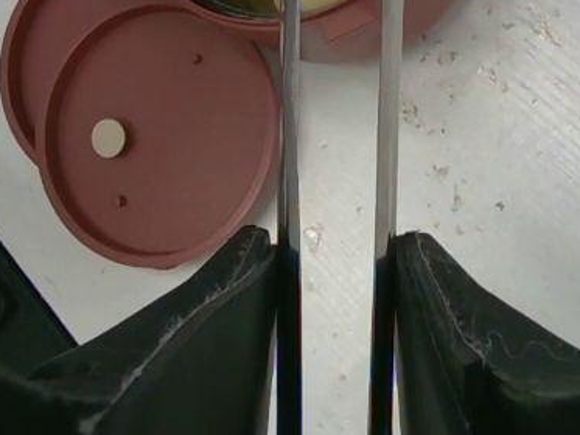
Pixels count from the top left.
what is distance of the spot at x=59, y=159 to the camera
392 mm
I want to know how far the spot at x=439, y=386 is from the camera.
94 mm
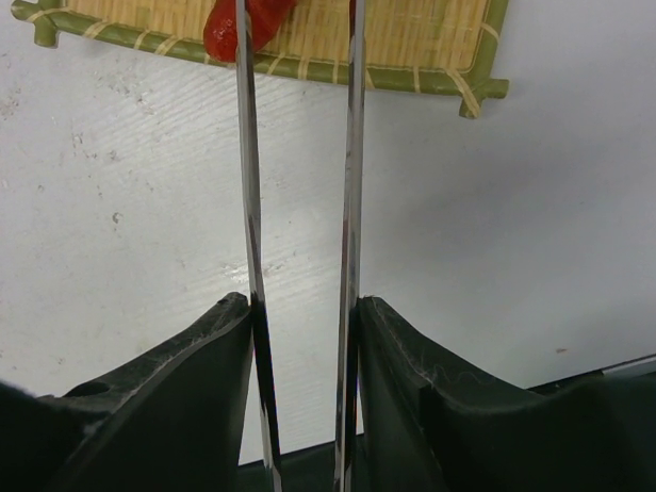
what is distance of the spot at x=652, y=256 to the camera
246 mm
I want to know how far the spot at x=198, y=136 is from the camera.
241 mm
